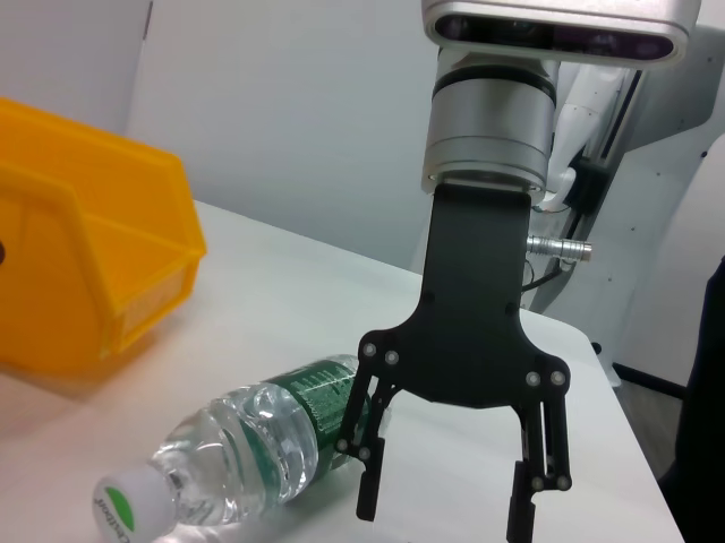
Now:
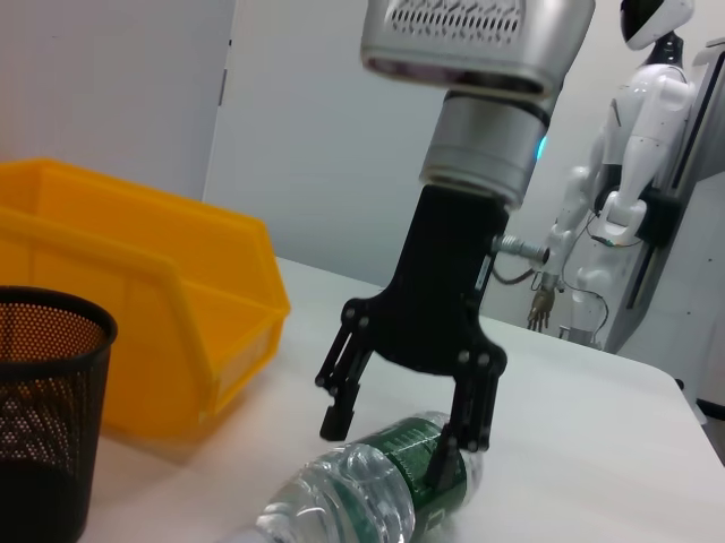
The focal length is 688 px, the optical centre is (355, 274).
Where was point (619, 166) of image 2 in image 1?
[553, 134]
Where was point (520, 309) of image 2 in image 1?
hidden
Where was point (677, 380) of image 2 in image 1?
[594, 344]
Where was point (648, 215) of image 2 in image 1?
[577, 183]
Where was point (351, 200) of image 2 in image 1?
[282, 148]
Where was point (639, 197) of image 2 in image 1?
[569, 165]
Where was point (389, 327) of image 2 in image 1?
moved
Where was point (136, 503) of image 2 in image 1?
[29, 440]
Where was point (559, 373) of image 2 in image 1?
hidden
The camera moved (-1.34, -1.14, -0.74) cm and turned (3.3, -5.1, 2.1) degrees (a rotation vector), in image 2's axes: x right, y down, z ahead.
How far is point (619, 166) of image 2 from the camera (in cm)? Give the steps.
In image 1: (553, 134)
Lens distortion: small
Without the rotation = (553, 134) rotated by (-3.3, 5.1, -2.1) degrees = (614, 163)
Shift in x = 614 − 619 = -5 px, too small to triangulate
Estimated depth ≈ 203.8 cm
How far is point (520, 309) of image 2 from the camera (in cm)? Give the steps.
In image 1: hidden, so can't triangulate
Estimated depth ≈ 266.3 cm
